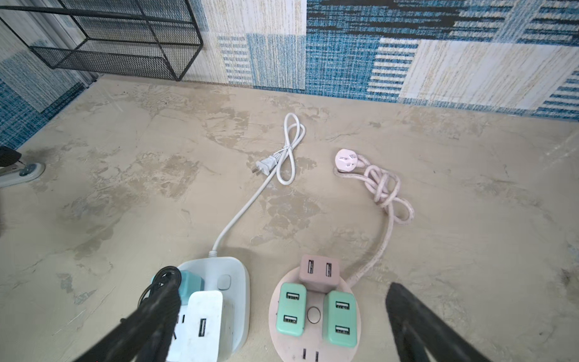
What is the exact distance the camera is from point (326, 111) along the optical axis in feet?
1.479

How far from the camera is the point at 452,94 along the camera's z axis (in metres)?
0.449

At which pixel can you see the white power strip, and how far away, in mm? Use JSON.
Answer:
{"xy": [234, 286], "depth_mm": 256}

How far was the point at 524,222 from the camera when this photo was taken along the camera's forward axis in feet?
1.021

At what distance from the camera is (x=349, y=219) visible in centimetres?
32.2

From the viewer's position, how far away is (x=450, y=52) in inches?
15.57

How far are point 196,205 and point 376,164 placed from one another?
31.4cm

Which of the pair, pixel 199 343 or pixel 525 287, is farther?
pixel 525 287

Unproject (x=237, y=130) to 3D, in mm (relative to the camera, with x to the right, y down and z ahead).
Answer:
(-107, -98, 436)

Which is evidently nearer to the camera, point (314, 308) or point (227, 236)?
point (314, 308)

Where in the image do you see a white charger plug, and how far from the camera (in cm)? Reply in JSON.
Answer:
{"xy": [202, 329], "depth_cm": 18.6}

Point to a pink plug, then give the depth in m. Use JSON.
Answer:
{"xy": [346, 160], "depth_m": 0.346}

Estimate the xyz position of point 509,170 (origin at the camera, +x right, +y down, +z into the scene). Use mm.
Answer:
(359, -17, 357)

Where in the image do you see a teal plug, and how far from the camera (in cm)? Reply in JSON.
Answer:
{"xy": [189, 283], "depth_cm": 22.1}

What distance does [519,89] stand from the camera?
16.34 inches

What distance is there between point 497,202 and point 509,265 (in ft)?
0.299

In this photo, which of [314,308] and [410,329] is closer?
[410,329]

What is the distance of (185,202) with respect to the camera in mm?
351

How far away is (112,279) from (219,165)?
0.218m

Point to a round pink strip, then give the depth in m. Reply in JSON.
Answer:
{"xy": [311, 354], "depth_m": 0.218}

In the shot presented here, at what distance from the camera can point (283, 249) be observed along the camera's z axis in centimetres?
30.4

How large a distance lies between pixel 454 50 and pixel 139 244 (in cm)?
61.6
